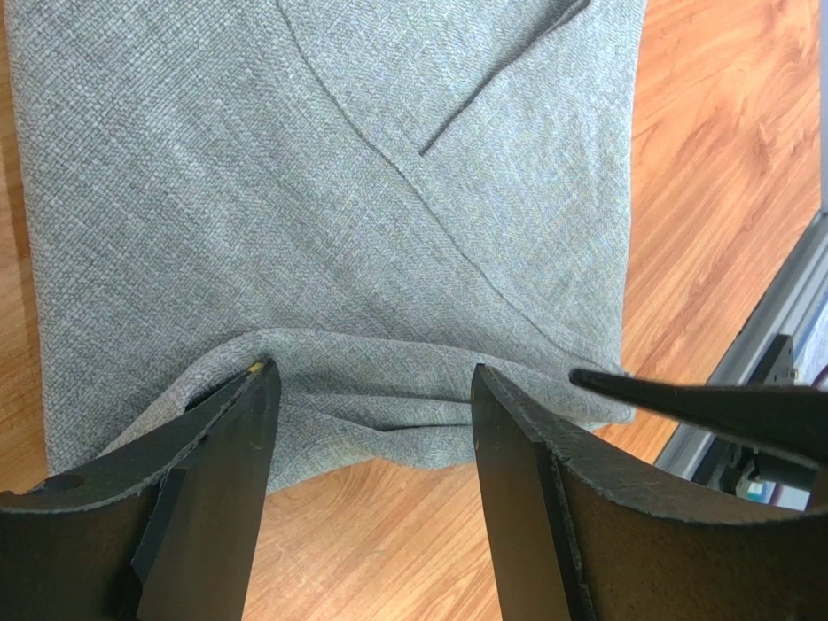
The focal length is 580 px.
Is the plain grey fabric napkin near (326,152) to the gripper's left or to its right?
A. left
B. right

A. left

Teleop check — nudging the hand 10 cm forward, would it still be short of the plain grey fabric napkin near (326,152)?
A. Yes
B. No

B. No

